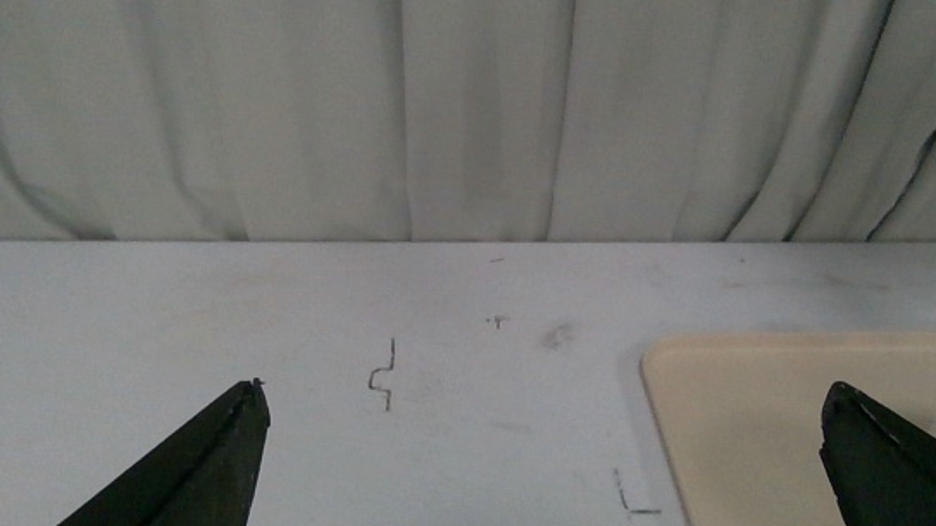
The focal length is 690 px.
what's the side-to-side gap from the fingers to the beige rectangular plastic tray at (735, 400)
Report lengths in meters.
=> right: 0.166
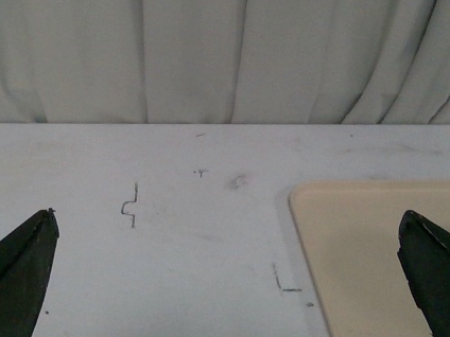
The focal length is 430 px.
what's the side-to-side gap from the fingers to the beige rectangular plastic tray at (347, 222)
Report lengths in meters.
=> right: 0.168
